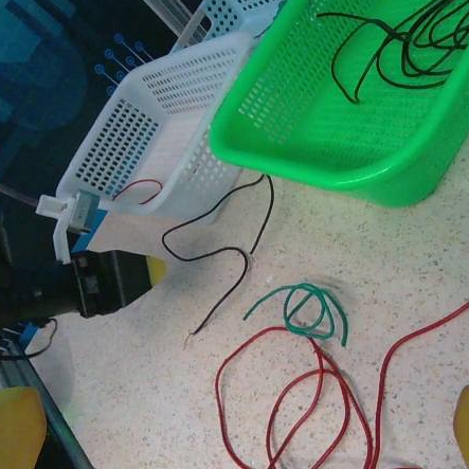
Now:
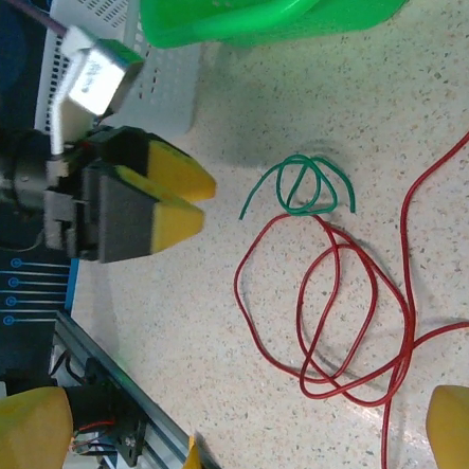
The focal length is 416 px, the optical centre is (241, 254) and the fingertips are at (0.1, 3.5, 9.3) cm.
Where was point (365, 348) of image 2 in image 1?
out of view
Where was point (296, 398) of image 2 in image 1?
out of view
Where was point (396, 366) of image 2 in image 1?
out of view
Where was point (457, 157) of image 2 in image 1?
[438, 330]
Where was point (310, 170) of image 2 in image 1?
[315, 299]
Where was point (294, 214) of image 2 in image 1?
[292, 331]
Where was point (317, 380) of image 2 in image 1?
out of view
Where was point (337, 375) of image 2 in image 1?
out of view
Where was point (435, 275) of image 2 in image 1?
[401, 421]
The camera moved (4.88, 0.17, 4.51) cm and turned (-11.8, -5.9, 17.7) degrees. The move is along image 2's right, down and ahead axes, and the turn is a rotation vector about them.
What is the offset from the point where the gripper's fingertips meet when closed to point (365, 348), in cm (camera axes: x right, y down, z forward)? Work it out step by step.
Match in image 1: out of view, so can't triangulate
Depth ≈ 27.8 cm
Right of the camera = (x − centre x) × depth ÷ focal length = (365 − 241) × 27.8 ÷ 416 = 8.3 cm
Down from the camera = (y − centre y) × depth ÷ focal length = (348 − 254) × 27.8 ÷ 416 = 6.3 cm
From the fingertips = (right, down, depth) − fingertips = (8.3, 6.3, 27.8) − (0.1, 3.5, 9.3) = (8.2, 2.8, 18.5) cm
Would the fingertips close on that exact spot? no
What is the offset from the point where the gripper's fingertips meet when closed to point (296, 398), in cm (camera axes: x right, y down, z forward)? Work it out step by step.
Match in image 1: out of view, so can't triangulate
Depth ≈ 32.1 cm
Right of the camera = (x − centre x) × depth ÷ focal length = (296 − 241) × 32.1 ÷ 416 = 4.2 cm
Down from the camera = (y − centre y) × depth ÷ focal length = (398 − 254) × 32.1 ÷ 416 = 11.1 cm
From the fingertips = (right, down, depth) − fingertips = (4.2, 11.1, 32.1) − (0.1, 3.5, 9.3) = (4.1, 7.6, 22.8) cm
Would the fingertips close on that exact spot? no
